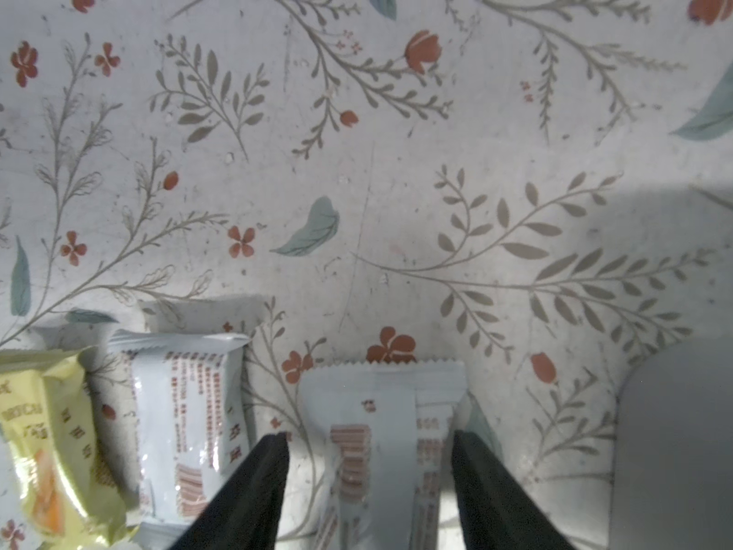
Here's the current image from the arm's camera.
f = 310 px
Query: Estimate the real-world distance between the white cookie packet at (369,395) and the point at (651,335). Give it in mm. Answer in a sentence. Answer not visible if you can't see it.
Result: I get 85 millimeters.
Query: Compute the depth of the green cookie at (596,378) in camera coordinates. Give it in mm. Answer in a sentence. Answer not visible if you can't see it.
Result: not visible
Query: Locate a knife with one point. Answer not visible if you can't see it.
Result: not visible
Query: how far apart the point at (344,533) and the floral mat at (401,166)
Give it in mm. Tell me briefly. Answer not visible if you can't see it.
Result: 110 millimeters
